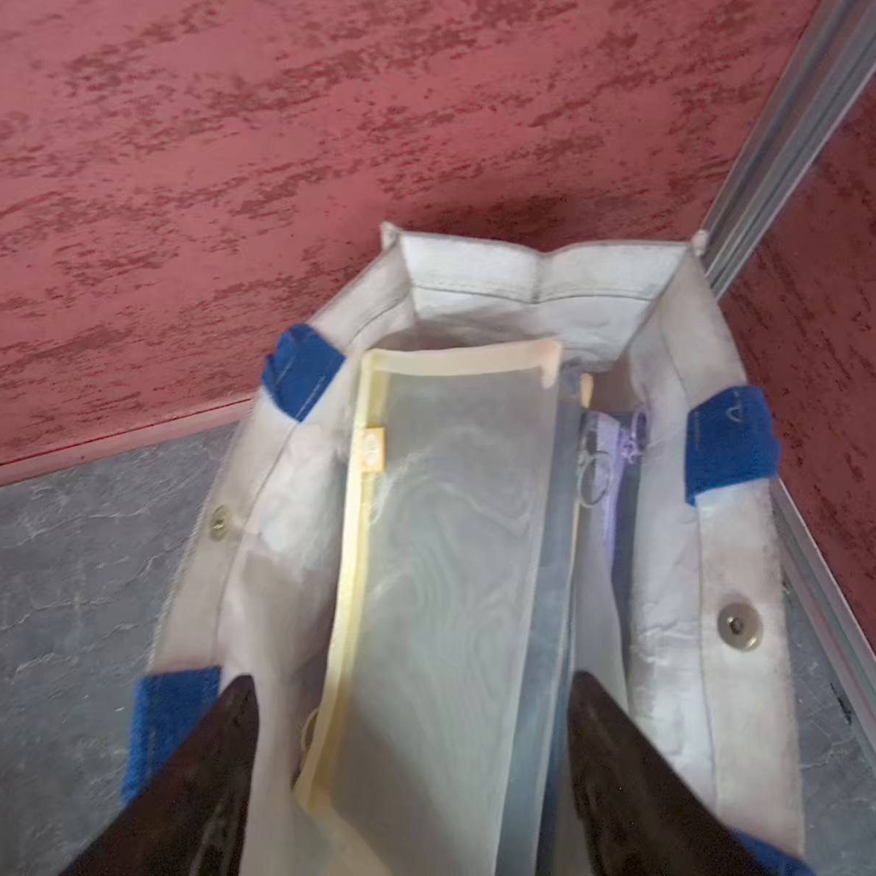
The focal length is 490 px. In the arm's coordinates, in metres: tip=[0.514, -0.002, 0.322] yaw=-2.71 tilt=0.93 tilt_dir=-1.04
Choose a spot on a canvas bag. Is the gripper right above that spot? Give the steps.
Canvas bag: pixel (469, 265)
Where the gripper would land: (443, 700)
Offset right in the picture ≈ 0.019 m
Offset up in the picture ≈ 0.176 m
Picture right, in the arm's axes = (cos(yaw), sin(yaw)) = (cos(-2.71), sin(-2.71)) = (-0.908, -0.418)
Picture up, in the arm's axes = (-sin(yaw), cos(yaw)) = (0.418, -0.908)
Move = offset right × picture right + offset up × picture up = 0.019 × (-0.908, -0.418) + 0.176 × (0.418, -0.908) = (0.056, -0.168) m
New position = tip + move = (0.514, -0.002) + (0.056, -0.168) = (0.570, -0.170) m
Distance to move = √(0.056² + (-0.168)²) = 0.177 m
Lined up (within 0.02 m)? 0.177 ≥ 0.02, so no
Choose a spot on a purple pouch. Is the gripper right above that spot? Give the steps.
Purple pouch: pixel (613, 455)
Where the gripper would land: (443, 700)
Offset right in the picture ≈ 0.081 m
Offset up in the picture ≈ 0.095 m
Picture right, in the arm's axes = (cos(yaw), sin(yaw)) = (cos(-2.71), sin(-2.71)) = (-0.908, -0.418)
Picture up, in the arm's axes = (-sin(yaw), cos(yaw)) = (0.418, -0.908)
Move = offset right × picture right + offset up × picture up = 0.081 × (-0.908, -0.418) + 0.095 × (0.418, -0.908) = (-0.034, -0.120) m
New position = tip + move = (0.514, -0.002) + (-0.034, -0.120) = (0.480, -0.122) m
Distance to move = √((-0.034)² + (-0.120)²) = 0.125 m
Lined up (within 0.02 m)? 0.125 ≥ 0.02, so no
